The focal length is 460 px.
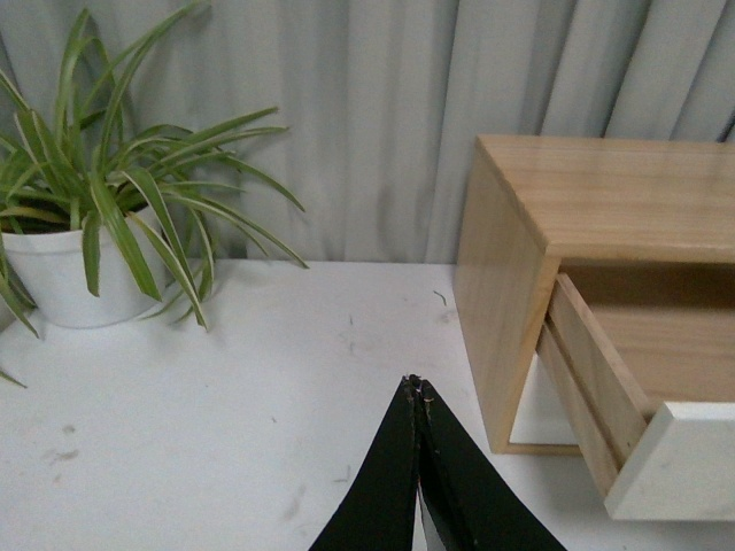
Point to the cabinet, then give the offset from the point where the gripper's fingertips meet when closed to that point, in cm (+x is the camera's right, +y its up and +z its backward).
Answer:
(574, 217), offset (13.9, 6.7, -22.3)

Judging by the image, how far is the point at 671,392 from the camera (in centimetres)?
30.3

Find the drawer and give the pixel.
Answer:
(678, 460)

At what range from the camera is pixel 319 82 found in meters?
0.538

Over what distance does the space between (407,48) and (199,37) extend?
235 millimetres

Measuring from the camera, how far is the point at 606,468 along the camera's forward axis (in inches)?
9.31

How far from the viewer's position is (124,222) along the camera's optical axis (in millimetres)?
436

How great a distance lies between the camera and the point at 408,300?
1.987 feet

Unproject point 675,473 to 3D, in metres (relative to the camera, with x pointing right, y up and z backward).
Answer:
(0.140, -0.087, -0.206)

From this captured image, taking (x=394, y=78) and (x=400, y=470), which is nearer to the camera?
(x=400, y=470)

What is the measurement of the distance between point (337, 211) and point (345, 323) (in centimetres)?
16.6

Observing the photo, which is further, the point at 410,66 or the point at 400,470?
the point at 410,66

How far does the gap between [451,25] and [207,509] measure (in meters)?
0.524

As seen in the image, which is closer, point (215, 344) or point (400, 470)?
point (400, 470)

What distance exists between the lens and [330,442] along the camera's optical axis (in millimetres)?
412

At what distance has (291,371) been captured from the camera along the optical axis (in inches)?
19.20

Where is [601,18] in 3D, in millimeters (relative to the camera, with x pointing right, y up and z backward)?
(247, 278, -480)

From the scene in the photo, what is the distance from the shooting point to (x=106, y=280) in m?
0.493

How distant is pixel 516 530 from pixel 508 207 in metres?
0.347

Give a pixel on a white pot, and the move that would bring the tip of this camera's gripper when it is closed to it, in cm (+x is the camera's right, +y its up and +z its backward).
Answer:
(68,270), offset (-31.8, 3.3, -36.8)
